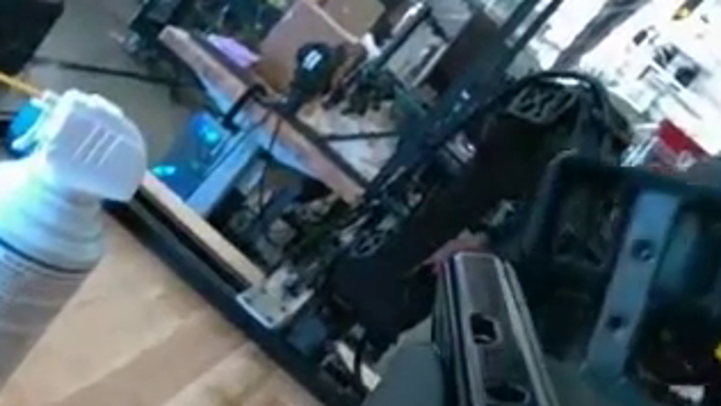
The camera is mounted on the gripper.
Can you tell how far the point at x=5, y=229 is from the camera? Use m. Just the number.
0.32

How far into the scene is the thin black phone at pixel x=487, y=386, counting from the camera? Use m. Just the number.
0.08

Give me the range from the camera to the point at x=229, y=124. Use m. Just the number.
2.23

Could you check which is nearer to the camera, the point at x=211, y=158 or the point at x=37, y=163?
point at x=37, y=163

